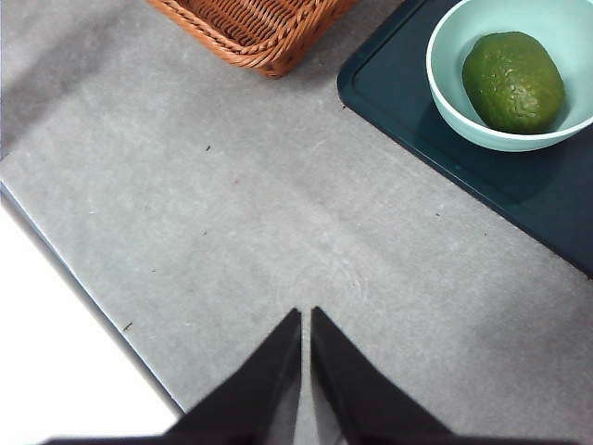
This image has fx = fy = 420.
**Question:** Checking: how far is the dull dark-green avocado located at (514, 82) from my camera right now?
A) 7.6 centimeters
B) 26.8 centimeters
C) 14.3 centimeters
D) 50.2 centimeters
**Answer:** B) 26.8 centimeters

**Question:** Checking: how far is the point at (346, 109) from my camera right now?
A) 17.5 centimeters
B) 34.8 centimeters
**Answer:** B) 34.8 centimeters

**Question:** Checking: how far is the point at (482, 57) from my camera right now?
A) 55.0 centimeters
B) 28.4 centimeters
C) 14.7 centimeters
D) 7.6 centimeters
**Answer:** B) 28.4 centimeters

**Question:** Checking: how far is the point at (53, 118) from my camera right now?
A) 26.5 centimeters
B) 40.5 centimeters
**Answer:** B) 40.5 centimeters

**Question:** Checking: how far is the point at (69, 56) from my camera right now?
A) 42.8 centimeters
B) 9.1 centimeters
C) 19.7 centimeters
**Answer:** A) 42.8 centimeters

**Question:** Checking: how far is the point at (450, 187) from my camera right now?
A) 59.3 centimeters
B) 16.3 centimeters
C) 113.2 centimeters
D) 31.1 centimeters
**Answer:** D) 31.1 centimeters

